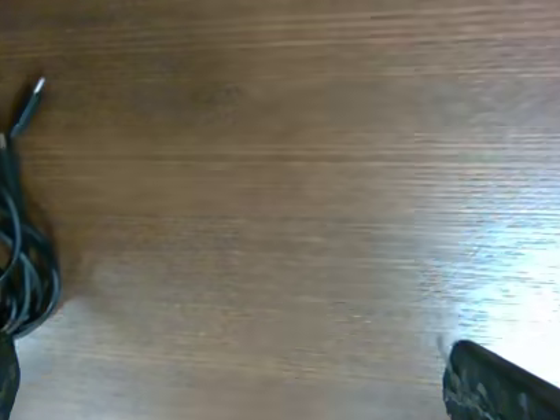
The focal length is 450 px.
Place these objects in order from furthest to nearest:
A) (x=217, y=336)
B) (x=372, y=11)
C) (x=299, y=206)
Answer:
1. (x=217, y=336)
2. (x=299, y=206)
3. (x=372, y=11)

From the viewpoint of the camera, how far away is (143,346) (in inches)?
8.59

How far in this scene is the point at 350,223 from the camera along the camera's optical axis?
192mm

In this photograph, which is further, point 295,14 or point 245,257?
point 245,257

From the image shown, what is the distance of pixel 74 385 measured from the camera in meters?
0.229

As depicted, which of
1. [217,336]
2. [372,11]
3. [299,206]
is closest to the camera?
[372,11]

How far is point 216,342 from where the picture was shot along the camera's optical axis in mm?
214

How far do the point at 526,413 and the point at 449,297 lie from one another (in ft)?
0.420

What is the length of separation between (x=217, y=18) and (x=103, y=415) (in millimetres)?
208

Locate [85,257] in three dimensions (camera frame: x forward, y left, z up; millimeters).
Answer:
(206, 93, -23)

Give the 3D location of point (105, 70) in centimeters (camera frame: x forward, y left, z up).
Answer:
(18.1, 7.4, 5.9)

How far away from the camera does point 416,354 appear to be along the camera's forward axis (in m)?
0.208

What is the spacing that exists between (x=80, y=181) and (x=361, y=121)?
12.7 centimetres

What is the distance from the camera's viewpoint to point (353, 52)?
0.173 meters

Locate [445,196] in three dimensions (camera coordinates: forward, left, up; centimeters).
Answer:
(18.6, -6.6, 0.5)

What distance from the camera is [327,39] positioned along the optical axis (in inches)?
6.76

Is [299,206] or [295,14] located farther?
[299,206]

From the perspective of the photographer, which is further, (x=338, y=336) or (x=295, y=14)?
(x=338, y=336)

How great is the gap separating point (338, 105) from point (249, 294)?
9.3 centimetres

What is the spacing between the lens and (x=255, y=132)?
0.184 meters

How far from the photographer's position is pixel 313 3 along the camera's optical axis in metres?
0.168

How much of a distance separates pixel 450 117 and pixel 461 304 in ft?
0.261

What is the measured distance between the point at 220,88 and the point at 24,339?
0.550ft
